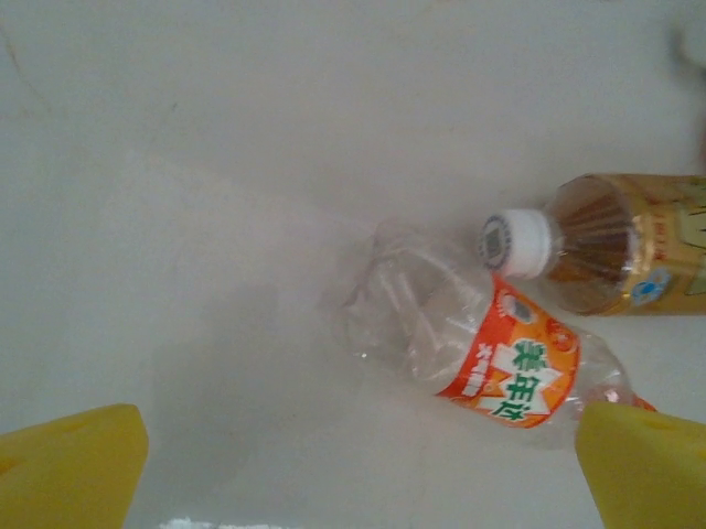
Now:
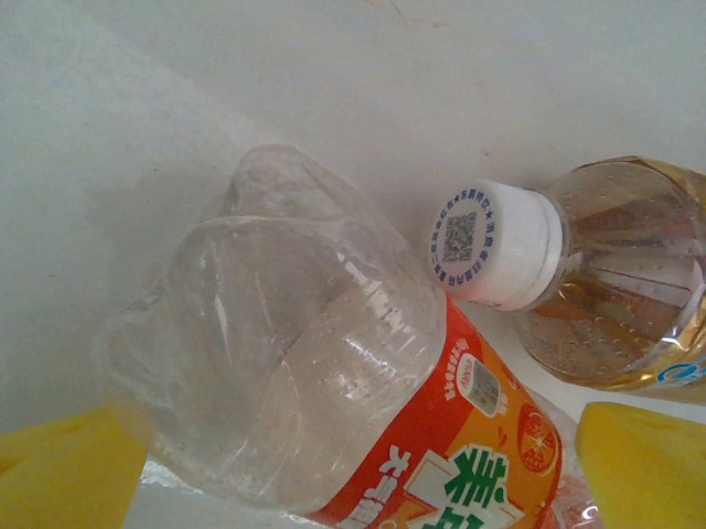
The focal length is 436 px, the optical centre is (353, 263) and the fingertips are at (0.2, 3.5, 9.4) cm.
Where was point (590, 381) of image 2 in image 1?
[598, 311]
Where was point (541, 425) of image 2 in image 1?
[562, 329]
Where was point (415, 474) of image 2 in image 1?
[495, 356]
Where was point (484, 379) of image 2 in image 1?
[520, 306]
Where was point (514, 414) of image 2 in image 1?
[543, 323]
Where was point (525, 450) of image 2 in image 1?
[553, 340]
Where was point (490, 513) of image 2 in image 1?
[541, 374]
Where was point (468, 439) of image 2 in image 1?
[518, 335]
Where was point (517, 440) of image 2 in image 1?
[547, 335]
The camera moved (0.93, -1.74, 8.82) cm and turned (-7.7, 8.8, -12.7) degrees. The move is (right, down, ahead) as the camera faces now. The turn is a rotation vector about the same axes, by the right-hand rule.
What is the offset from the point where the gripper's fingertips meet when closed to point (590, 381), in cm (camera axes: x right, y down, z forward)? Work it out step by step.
Same point in image 1: (598, 311)
Lens distortion: small
Corrected for the turn = (598, 311) rotated by (7.7, -8.8, 12.7) degrees = (506, 293)
Shift in y = 293 - 381 = -88 px
Pixels from centre = 293 - 263 = 30 px
Depth = (focal length × move down - pixels from centre × move ahead) / shift = (436 × (-1.74) - 30 × 8.82) / (-88) = (-758.64 - 264.6) / (-88) = -1023.24 / (-88) = 11.6 cm
Right of the camera = (x - centre x) × depth / focal length = (590 - 353) × 11.6 / 436 = 6.3 cm
Down from the camera = (y - centre y) × depth / focal length = (381 - 263) × 11.6 / 436 = 3.1 cm
From the fingertips = (right, down, depth) - fingertips = (6.3, 3.1, 11.6) - (0.2, 3.5, 9.4) = (6.1, -0.4, 2.2) cm
Between the fingers? no
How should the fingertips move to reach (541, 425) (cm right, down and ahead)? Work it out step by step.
Same point in image 1: (562, 329)
Lens distortion: small
Corrected for the turn = (562, 329) rotated by (7.7, -8.8, 12.7) degrees = (471, 302)
Shift in y = 302 - 425 = -123 px
Pixels from centre = 302 - 263 = 39 px
Depth = (focal length × move down - pixels from centre × move ahead) / shift = (436 × (-1.74) - 39 × 8.82) / (-123) = (-758.64 - 343.98) / (-123) = -1102.62 / (-123) = 9.0 cm
Right of the camera = (x - centre x) × depth / focal length = (541 - 353) × 9.0 / 436 = 3.9 cm
Down from the camera = (y - centre y) × depth / focal length = (425 - 263) × 9.0 / 436 = 3.3 cm
From the fingertips = (right, down, depth) - fingertips = (3.9, 3.3, 9.0) - (0.2, 3.5, 9.4) = (3.7, -0.2, -0.4) cm
Between the fingers? maybe
